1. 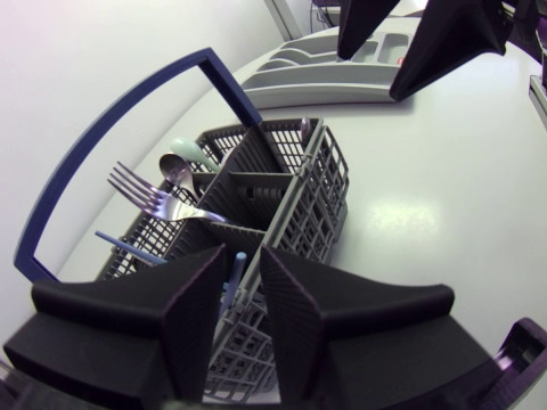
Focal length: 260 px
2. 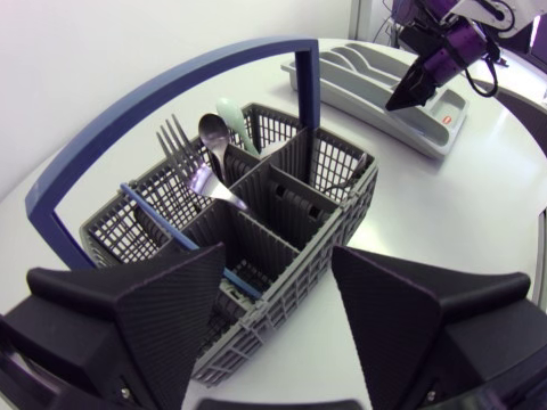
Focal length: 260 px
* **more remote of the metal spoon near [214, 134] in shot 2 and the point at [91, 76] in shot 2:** the point at [91, 76] in shot 2
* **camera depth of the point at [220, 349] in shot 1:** 0.12 m
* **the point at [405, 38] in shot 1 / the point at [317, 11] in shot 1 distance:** 0.94 m
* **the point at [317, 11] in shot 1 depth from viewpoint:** 1.11 m
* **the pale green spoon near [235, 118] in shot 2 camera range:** 0.25 m
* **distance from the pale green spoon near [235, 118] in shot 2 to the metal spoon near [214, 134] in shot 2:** 0.03 m
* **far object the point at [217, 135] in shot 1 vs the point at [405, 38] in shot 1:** the point at [405, 38] in shot 1
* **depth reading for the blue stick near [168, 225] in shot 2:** 0.17 m
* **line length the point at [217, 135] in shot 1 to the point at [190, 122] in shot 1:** 0.44 m
